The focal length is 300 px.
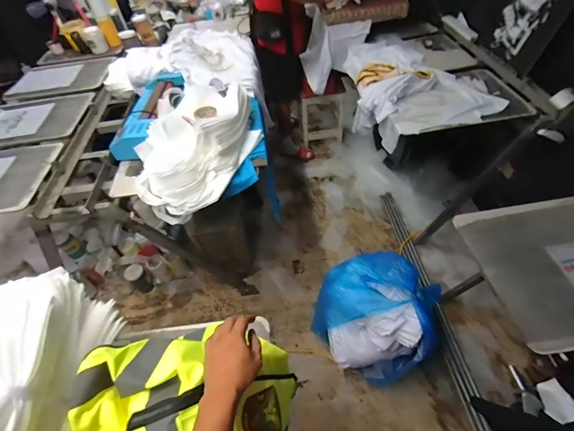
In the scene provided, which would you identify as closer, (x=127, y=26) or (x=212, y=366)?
(x=212, y=366)

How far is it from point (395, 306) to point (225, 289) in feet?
3.132

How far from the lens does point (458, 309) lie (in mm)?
1570

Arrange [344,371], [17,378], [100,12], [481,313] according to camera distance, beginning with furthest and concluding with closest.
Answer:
[100,12] > [481,313] > [344,371] > [17,378]

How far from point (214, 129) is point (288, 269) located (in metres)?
1.041

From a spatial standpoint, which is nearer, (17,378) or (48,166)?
(17,378)

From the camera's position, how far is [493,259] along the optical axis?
2.662 ft

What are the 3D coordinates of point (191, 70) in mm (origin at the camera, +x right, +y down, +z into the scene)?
(-481, -727, 1503)

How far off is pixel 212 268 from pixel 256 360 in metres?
1.171

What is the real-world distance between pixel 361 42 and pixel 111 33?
167.4 cm

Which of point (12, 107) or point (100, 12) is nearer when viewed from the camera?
point (12, 107)

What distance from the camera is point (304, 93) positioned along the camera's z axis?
2.168 meters

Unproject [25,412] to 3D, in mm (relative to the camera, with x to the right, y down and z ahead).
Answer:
(-355, 268, 408)

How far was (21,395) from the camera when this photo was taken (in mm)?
412

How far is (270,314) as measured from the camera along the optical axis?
1617 mm

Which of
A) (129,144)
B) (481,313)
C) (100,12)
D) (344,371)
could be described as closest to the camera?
(129,144)

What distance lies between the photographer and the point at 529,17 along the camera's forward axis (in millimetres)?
1298

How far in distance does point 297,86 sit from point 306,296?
1470 mm

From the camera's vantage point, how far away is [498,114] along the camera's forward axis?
1.297m

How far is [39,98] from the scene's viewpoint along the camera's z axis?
70.62 inches

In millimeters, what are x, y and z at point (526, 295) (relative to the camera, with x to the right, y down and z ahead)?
(629, 210, 786)

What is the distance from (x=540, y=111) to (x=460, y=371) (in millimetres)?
1234

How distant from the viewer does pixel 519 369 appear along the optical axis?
1.354 metres
